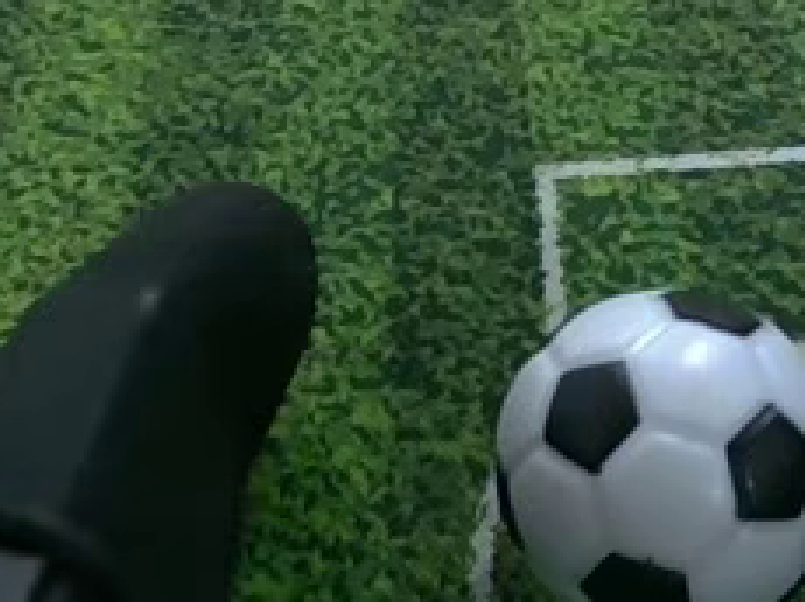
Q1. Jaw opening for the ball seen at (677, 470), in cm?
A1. 2.2 centimeters.

